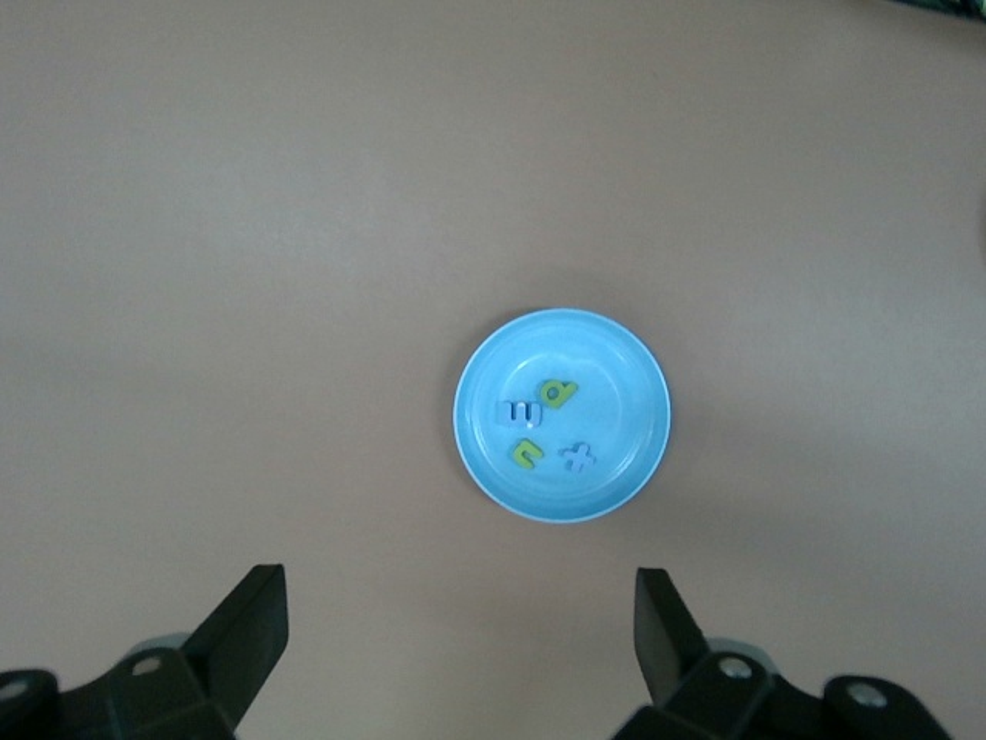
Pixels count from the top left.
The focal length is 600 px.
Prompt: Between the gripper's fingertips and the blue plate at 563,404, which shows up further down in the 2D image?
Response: the gripper's fingertips

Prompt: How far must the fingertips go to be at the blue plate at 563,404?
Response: approx. 0.415 metres

